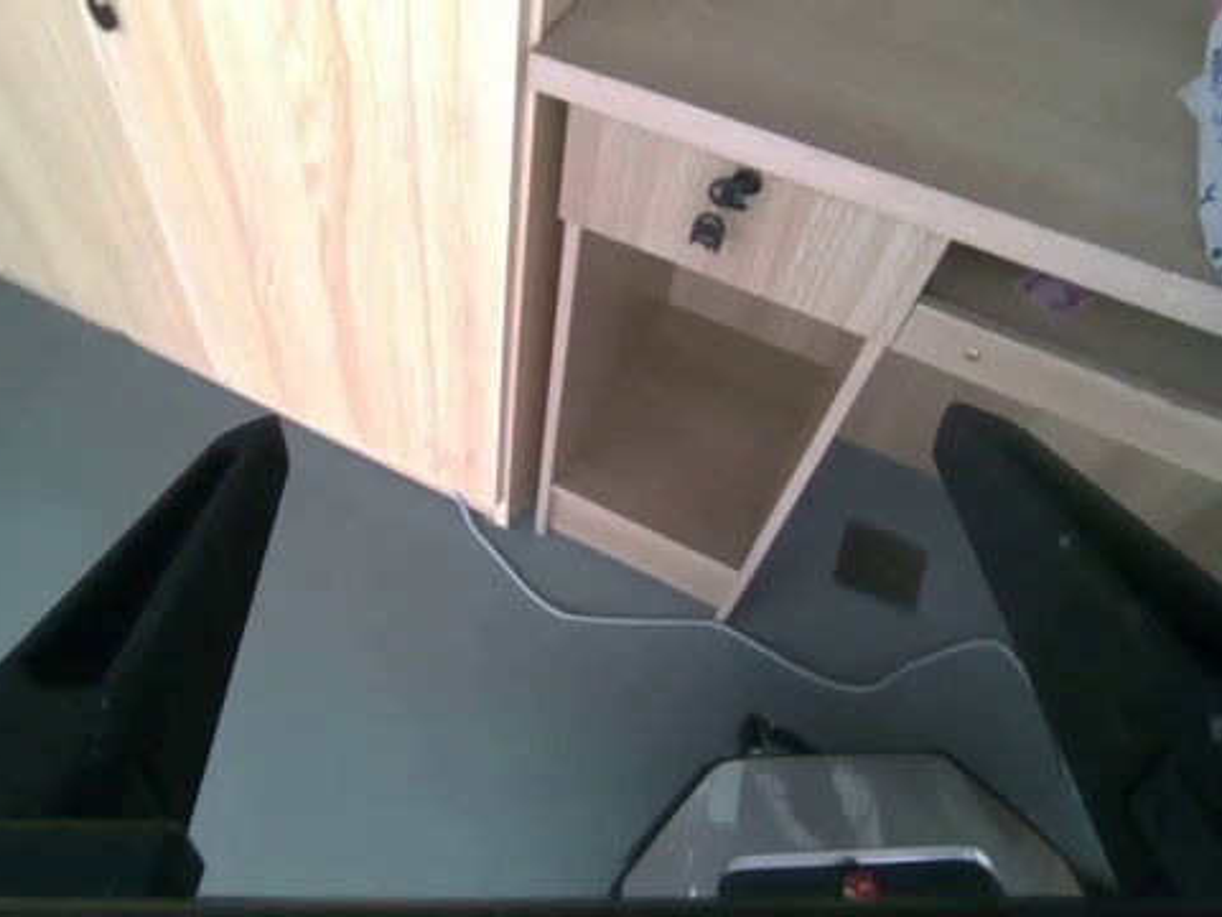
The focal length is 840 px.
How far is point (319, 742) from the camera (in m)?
0.962
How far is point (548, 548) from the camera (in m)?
1.116
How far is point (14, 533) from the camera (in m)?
1.098
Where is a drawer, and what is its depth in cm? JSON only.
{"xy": [815, 253], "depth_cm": 59.2}
